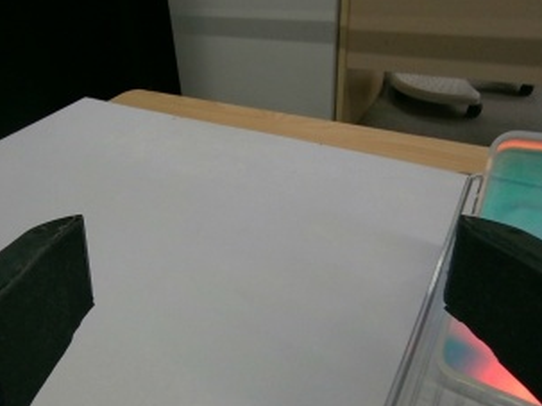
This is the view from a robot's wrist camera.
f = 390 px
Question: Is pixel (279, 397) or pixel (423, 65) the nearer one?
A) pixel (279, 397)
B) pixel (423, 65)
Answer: A

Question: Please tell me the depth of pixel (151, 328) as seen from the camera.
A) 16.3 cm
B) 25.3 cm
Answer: B

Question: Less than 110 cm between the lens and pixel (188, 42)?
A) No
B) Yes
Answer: A

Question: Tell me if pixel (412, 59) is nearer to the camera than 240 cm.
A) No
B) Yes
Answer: B

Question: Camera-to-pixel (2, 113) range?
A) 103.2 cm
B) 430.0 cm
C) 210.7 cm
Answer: A

